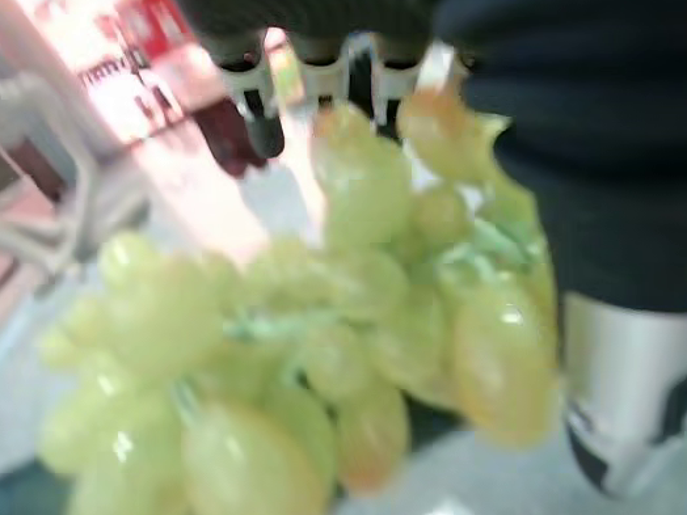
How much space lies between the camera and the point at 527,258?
11.5 centimetres

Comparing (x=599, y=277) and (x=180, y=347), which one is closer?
(x=599, y=277)

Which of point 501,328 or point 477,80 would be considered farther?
point 501,328

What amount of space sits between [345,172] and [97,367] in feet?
0.254

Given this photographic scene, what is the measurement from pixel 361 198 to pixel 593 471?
0.080 meters

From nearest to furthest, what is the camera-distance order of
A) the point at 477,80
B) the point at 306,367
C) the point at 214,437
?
1. the point at 477,80
2. the point at 214,437
3. the point at 306,367

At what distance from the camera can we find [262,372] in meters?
0.101

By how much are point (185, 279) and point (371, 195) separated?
5.1 centimetres

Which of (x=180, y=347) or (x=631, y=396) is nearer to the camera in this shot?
(x=631, y=396)

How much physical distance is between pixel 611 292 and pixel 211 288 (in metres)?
0.083

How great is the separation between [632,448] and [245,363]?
3.20 inches

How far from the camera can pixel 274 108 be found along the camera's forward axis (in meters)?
0.132

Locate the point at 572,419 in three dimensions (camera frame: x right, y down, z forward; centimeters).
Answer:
(4.5, 3.2, 7.9)

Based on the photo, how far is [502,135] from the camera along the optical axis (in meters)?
0.064

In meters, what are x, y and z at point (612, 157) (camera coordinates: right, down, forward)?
(0.034, -0.013, 0.051)

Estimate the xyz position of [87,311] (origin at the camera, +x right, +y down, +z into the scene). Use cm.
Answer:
(-6.1, 1.3, 10.0)

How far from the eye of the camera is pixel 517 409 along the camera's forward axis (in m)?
0.096

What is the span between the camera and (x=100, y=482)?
0.091 meters

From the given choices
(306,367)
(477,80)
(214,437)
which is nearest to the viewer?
(477,80)

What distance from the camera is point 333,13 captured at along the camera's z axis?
0.245ft

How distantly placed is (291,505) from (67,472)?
58 mm

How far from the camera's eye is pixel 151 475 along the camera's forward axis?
93 mm

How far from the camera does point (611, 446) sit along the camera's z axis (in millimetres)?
74
